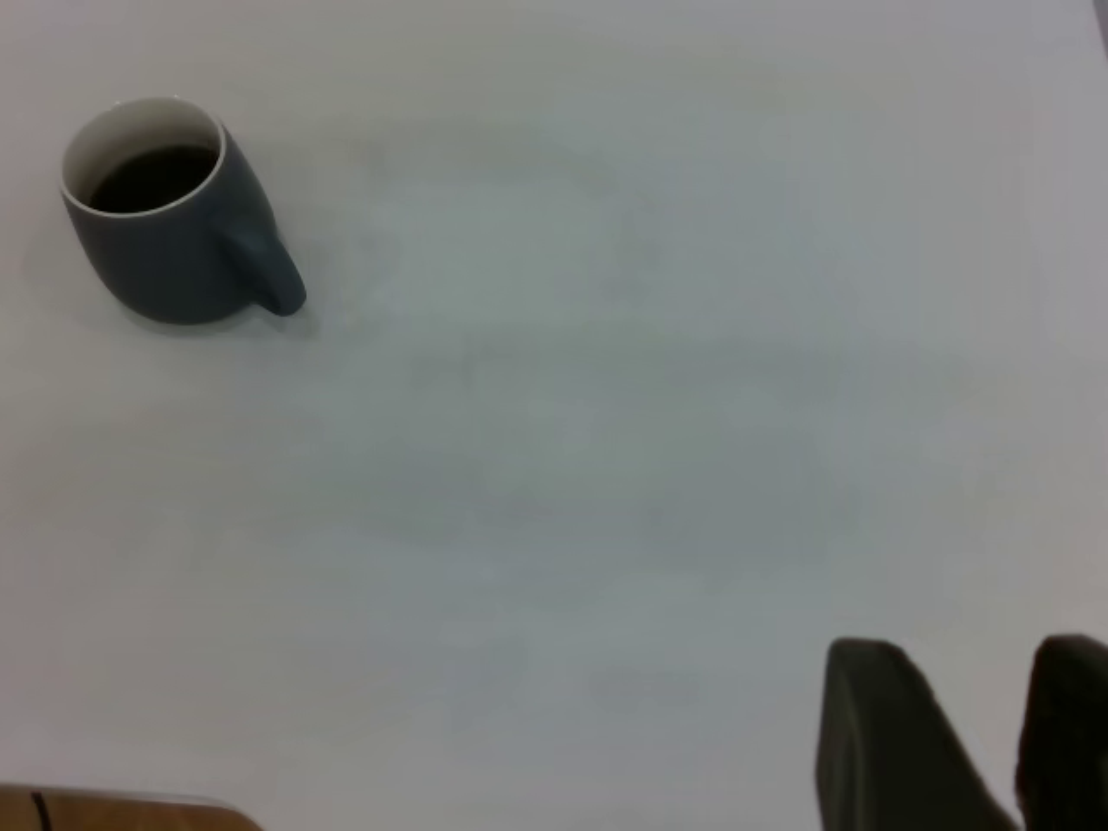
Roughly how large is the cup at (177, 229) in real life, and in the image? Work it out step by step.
Physical span ~ 12.7 cm
Opposite edges: (124, 103), (216, 320)
Span in the image = sqrt((216 - 124)**2 + (320 - 103)**2) = 236 px
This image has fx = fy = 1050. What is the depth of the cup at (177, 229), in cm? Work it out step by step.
Depth = focal length * physical span / span in the image = 1050 * 12.7 / 236 = 56.5 cm
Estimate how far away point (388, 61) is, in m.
0.75
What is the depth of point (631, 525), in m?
0.58
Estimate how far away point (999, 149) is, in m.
0.71
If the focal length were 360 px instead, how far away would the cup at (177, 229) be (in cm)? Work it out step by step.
Depth = focal length * physical span / span in the image = 360 * 12.7 / 236 = 19.4 cm
